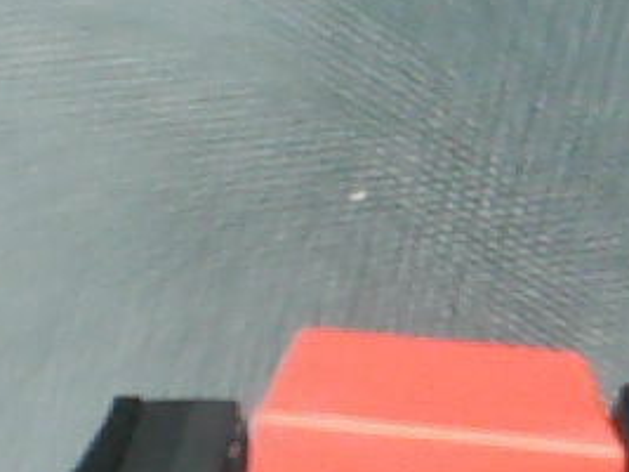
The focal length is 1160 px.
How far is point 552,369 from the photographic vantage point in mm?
121

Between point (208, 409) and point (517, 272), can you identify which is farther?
point (517, 272)

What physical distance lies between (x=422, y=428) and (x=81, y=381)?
0.093 metres

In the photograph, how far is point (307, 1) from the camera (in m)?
0.179

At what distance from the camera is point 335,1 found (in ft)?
0.587

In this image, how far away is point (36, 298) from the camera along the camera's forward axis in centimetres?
18.5

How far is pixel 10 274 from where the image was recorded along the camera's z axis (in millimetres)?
185

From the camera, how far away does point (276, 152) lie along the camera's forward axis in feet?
0.594

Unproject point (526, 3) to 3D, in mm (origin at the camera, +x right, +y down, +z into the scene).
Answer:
(33, -36, 177)

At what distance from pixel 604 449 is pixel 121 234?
0.329 ft

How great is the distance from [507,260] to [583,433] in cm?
7.7

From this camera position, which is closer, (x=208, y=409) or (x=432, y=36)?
(x=208, y=409)

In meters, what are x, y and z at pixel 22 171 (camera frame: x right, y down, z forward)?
(-0.045, -0.010, 0.184)

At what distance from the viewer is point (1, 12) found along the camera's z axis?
182mm

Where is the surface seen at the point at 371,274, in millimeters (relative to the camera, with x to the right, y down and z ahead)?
(9, 6, 182)

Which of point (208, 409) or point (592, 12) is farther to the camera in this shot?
point (592, 12)

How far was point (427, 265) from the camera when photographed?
0.181 meters

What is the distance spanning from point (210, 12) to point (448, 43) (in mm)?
37

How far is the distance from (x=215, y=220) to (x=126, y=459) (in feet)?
0.268

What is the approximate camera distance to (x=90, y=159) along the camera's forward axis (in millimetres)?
183
